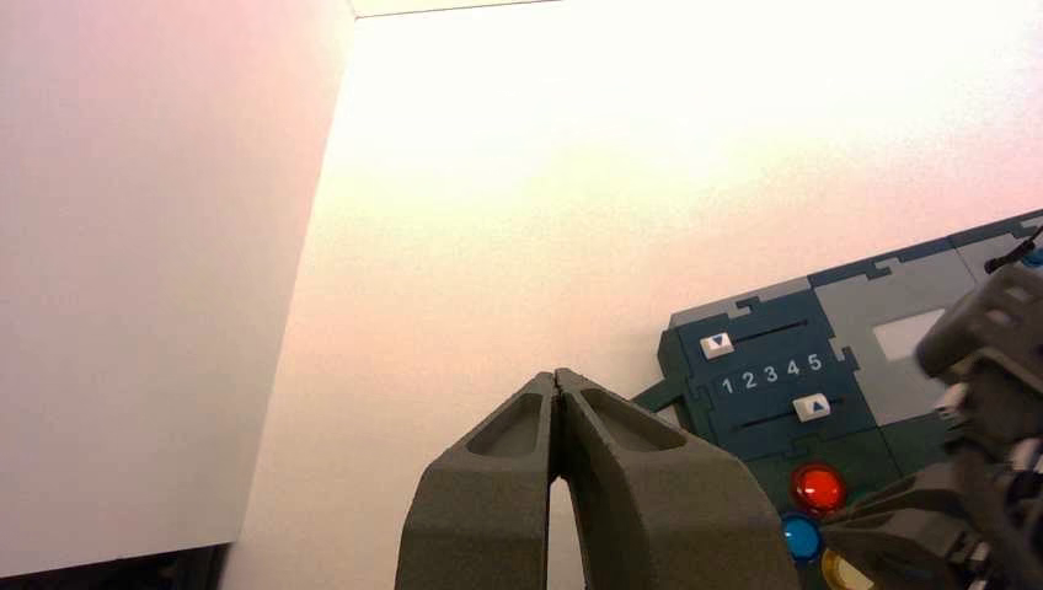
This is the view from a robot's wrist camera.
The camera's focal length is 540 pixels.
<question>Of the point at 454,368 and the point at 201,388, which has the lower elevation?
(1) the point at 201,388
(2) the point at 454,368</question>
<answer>2</answer>
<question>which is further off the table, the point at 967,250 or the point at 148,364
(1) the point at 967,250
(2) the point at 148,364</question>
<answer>2</answer>
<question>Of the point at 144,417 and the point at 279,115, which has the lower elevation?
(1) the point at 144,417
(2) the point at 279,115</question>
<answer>2</answer>
